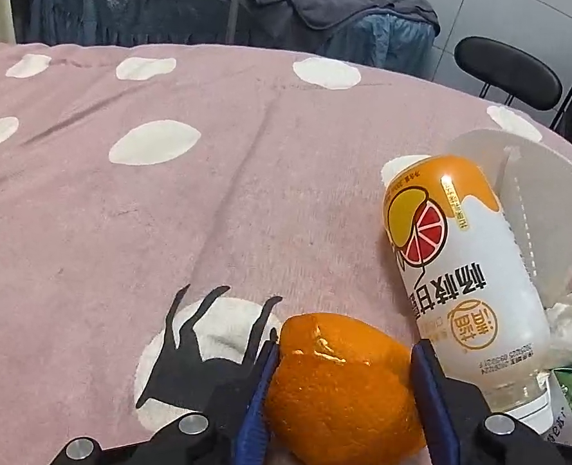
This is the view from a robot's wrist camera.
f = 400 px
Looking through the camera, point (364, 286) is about 0.196 m away.
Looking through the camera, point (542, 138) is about 0.343 m away.
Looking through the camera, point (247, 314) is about 0.166 m away.
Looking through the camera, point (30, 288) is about 0.175 m away.
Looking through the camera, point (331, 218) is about 0.226 m away.
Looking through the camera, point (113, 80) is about 0.369 m away.
